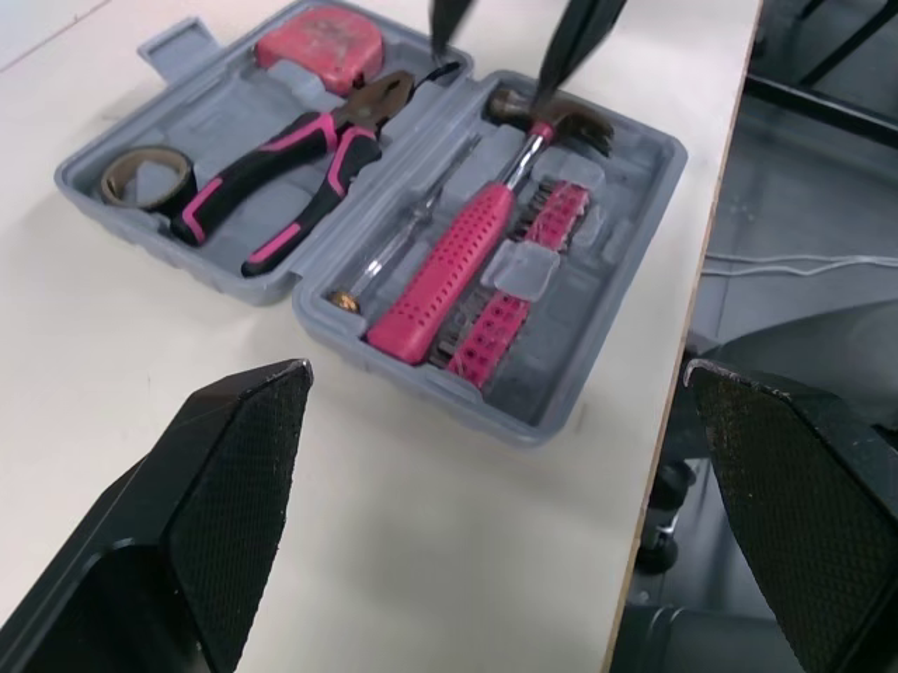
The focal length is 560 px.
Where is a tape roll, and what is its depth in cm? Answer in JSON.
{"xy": [119, 171], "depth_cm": 25.8}
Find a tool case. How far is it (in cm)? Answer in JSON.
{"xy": [222, 104], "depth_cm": 29.2}
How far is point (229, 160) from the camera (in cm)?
27.2
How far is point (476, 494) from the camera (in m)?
0.206
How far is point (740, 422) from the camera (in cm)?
8.7
